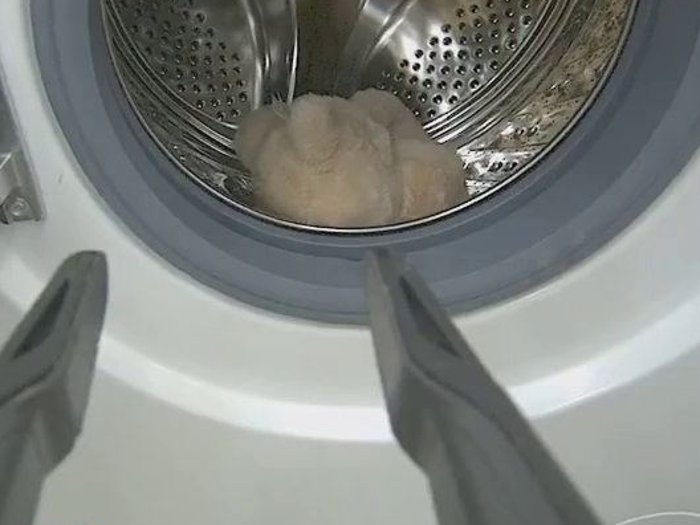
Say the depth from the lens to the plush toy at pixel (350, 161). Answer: Approx. 50.8 centimetres
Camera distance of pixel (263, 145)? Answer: Approx. 50.4 centimetres
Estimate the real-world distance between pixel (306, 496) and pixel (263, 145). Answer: Approx. 26.1 centimetres
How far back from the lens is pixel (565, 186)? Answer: Approx. 40.2 centimetres
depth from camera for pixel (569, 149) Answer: Approx. 40.5 centimetres
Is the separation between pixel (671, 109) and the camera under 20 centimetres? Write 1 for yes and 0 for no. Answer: 0
